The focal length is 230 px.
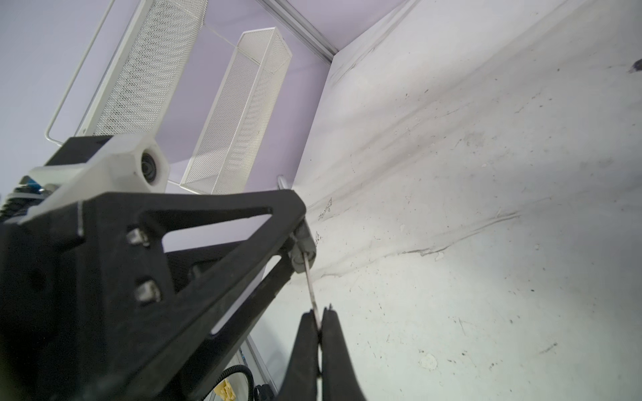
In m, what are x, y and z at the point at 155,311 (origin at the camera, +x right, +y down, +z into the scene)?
(-0.045, 0.031, 0.063)

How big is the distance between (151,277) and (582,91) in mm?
317

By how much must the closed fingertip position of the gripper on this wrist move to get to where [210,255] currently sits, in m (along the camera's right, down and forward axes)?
(-0.058, -0.018, 0.031)

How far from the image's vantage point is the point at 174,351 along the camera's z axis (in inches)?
2.48

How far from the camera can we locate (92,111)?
1.291 ft

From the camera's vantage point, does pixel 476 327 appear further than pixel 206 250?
Yes

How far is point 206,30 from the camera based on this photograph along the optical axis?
1.595 feet

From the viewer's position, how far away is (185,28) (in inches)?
15.98

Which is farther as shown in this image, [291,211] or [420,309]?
[420,309]

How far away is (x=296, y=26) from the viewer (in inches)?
23.85

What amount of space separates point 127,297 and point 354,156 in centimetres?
37.8

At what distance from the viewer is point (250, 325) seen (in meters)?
0.108

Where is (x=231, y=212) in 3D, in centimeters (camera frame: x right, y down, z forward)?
(-3.7, 0.7, 9.8)

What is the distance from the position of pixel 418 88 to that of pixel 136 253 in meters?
0.378

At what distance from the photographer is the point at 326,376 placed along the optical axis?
0.207 ft

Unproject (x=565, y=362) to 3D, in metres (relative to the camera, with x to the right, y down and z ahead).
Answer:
(0.166, 0.106, 0.151)

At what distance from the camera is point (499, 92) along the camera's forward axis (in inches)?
9.54

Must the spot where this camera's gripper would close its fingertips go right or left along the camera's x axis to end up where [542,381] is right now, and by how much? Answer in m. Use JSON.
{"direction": "right", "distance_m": 0.157}

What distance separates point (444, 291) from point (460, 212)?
0.077m

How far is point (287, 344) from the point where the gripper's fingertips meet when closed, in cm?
35.7

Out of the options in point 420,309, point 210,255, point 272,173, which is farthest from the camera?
point 272,173

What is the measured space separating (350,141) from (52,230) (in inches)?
16.03

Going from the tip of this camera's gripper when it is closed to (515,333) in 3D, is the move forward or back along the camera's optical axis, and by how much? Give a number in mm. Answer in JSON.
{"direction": "forward", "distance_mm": 79}

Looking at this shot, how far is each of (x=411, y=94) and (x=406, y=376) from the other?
0.342 meters

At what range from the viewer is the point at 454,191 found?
0.246 metres

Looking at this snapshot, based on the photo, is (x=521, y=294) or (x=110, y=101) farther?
(x=110, y=101)

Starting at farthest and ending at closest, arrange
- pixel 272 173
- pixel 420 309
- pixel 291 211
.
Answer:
pixel 272 173, pixel 420 309, pixel 291 211
